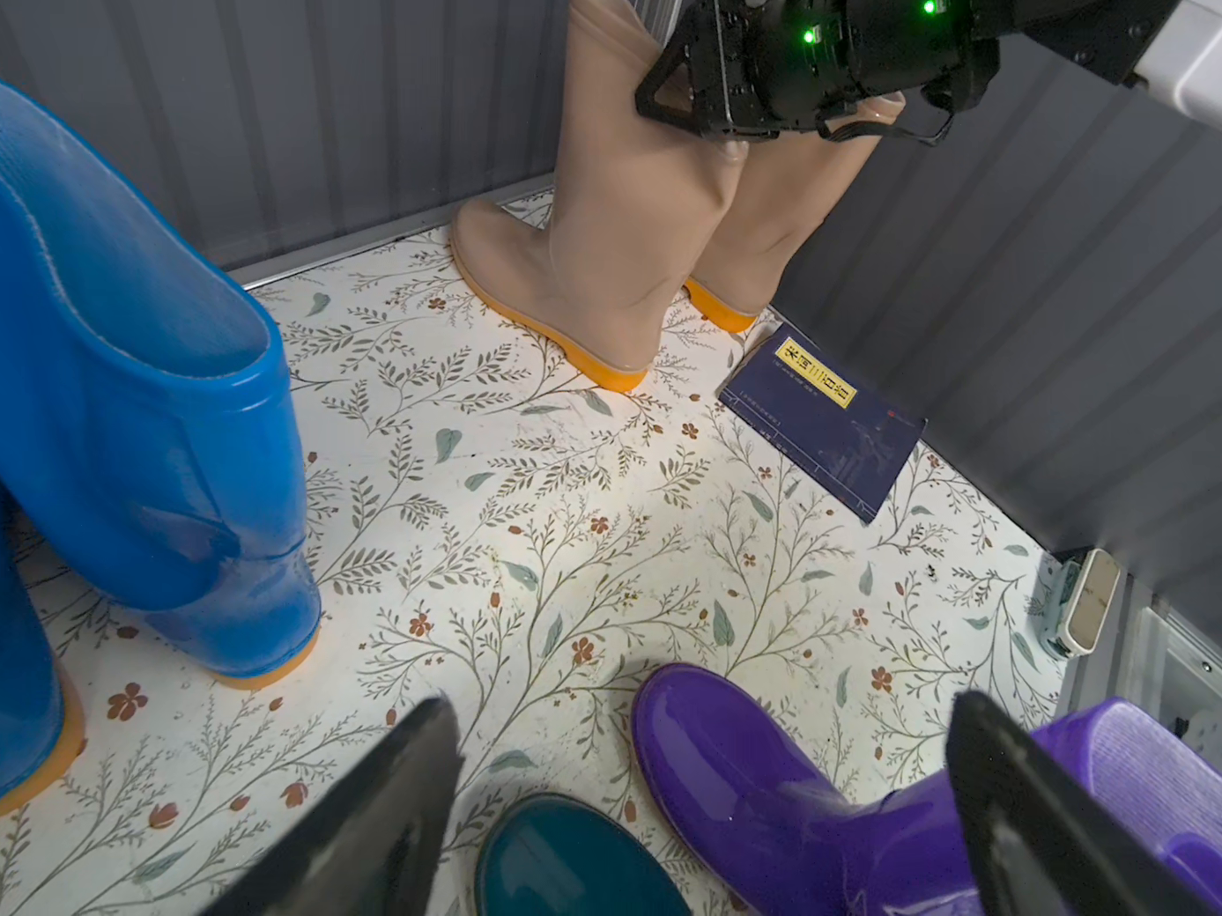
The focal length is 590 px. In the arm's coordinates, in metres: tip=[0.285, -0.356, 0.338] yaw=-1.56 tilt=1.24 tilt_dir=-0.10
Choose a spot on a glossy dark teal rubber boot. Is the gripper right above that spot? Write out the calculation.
Glossy dark teal rubber boot: pixel (560, 862)
Going straight down, the gripper lands at: (506, 902)
Gap right in the picture ≈ 0.019 m
Gap up in the picture ≈ 0.012 m
Picture right, in the arm's axes = (cos(yaw), sin(yaw)) = (cos(-1.56), sin(-1.56)) = (0.011, -1.000)
Picture up, in the arm's axes = (-sin(yaw), cos(yaw)) = (1.000, 0.011)
Move = gap right · picture right + gap up · picture up = 0.019 · (0.011, -1.000) + 0.012 · (1.000, 0.011) = (0.012, -0.019) m
Target = tip + move = (0.285, -0.356) + (0.012, -0.019) = (0.297, -0.375) m
Length of the move = √(0.012² + (-0.019)²) = 0.022 m
Lined up (within 0.02 m)? 0.022 ≥ 0.02, so no
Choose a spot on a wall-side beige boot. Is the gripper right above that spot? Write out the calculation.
Wall-side beige boot: pixel (584, 279)
Going straight down, the gripper lands at: (506, 902)
Gap right in the picture ≈ -0.027 m, ignoring height (the point only appears right of the landing spot because of the viewpoint)
Gap up in the picture ≈ 0.359 m
Picture right, in the arm's axes = (cos(yaw), sin(yaw)) = (cos(-1.56), sin(-1.56)) = (0.011, -1.000)
Picture up, in the arm's axes = (-sin(yaw), cos(yaw)) = (1.000, 0.011)
Move = gap right · picture right + gap up · picture up = -0.027 · (0.011, -1.000) + 0.359 · (1.000, 0.011) = (0.359, 0.031) m
Target = tip + move = (0.285, -0.356) + (0.359, 0.031) = (0.644, -0.325) m
Length of the move = √(0.359² + 0.031²) = 0.360 m
Lined up (within 0.02 m)? 0.360 ≥ 0.02, so no
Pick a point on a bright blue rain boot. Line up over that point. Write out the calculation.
Bright blue rain boot: pixel (102, 359)
Going straight down, the gripper lands at: (506, 902)
Gap right in the picture ≈ -0.145 m
Gap up in the picture ≈ 0.081 m
Picture right, in the arm's axes = (cos(yaw), sin(yaw)) = (cos(-1.56), sin(-1.56)) = (0.011, -1.000)
Picture up, in the arm's axes = (-sin(yaw), cos(yaw)) = (1.000, 0.011)
Move = gap right · picture right + gap up · picture up = -0.145 · (0.011, -1.000) + 0.081 · (1.000, 0.011) = (0.079, 0.146) m
Target = tip + move = (0.285, -0.356) + (0.079, 0.146) = (0.364, -0.210) m
Length of the move = √(0.079² + 0.146²) = 0.166 m
Already lined up (within 0.02 m)? 0.166 ≥ 0.02, so no
